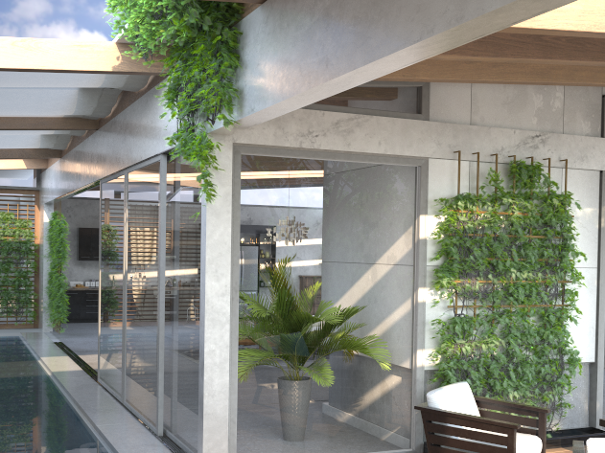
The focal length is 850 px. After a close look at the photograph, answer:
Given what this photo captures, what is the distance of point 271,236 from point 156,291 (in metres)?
1.88

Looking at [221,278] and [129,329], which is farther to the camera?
[129,329]

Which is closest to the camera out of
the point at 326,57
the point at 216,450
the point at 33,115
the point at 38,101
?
the point at 326,57

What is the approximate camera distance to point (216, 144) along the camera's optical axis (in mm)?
6614

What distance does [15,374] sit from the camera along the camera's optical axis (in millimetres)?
12552

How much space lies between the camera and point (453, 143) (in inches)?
302

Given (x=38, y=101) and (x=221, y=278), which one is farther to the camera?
(x=38, y=101)

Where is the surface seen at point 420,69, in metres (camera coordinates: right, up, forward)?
(0.96, 1.28, 6.97)

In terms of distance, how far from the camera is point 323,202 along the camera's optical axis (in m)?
7.23

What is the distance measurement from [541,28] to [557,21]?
0.14m

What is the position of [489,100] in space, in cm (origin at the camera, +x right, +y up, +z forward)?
(173, 117, 785)

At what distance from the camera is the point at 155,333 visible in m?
8.41

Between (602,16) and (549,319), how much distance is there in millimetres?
3220

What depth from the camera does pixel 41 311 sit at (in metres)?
18.6

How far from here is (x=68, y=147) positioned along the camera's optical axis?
1493cm

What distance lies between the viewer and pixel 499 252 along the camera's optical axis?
7.54m

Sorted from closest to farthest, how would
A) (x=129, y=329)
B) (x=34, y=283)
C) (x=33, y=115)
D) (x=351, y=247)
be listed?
(x=351, y=247) < (x=129, y=329) < (x=33, y=115) < (x=34, y=283)

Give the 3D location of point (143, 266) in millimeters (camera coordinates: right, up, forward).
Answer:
(-1664, -426, 9010)

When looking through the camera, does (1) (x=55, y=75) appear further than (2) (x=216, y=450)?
Yes

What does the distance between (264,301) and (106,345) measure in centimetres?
465

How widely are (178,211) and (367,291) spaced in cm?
196

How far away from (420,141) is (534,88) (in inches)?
54.7

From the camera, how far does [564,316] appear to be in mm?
7852
